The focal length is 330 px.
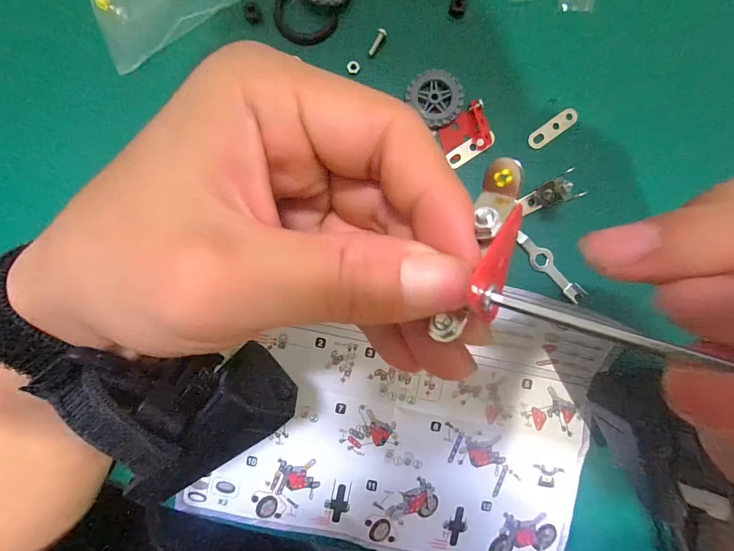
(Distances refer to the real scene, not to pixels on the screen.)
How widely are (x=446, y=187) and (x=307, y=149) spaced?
3.7 cm

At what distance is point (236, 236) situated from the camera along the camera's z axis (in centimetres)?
7.1

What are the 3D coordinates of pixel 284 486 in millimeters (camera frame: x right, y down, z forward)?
(-48, 123, 192)

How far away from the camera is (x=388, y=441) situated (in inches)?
7.60

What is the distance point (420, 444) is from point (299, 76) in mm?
194

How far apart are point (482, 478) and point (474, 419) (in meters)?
0.036

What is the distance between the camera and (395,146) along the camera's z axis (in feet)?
0.266

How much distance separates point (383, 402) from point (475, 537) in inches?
3.82

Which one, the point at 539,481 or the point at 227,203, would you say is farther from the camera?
the point at 539,481

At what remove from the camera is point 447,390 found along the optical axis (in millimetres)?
195

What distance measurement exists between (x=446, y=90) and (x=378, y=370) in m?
0.171

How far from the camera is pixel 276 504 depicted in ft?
0.631

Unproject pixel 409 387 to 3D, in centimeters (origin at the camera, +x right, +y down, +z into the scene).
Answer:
(2.5, 6.7, 19.5)

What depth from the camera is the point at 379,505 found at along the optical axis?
191 mm

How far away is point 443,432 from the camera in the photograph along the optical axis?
0.195m

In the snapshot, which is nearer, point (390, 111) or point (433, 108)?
point (390, 111)

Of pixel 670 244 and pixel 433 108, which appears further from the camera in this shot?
pixel 433 108

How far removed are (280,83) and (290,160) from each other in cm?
1.7

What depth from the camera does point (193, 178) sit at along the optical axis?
0.076m

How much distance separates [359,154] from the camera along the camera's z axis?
0.274ft

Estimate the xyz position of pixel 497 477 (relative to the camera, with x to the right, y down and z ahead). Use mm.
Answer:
(77, 119, 194)
